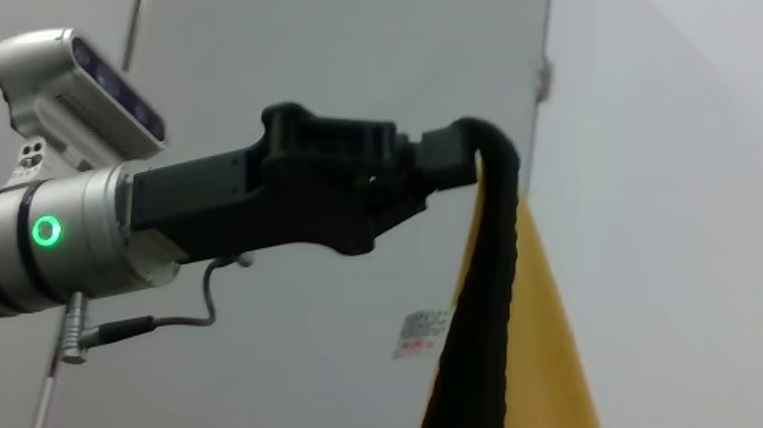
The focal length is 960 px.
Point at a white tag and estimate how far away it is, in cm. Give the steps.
Pixel: (424, 333)
Edges: (421, 310), (423, 356)
Apparent size = √((423 - 421)² + (356 - 310)²) = 46 px
Physical size ≈ 4.1 cm
Distance = focal length × physical size / apparent size = 960 × 4.1 / 46 = 85.6 cm
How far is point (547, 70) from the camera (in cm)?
100.1
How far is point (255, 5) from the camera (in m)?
0.876
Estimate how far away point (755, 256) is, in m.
0.711
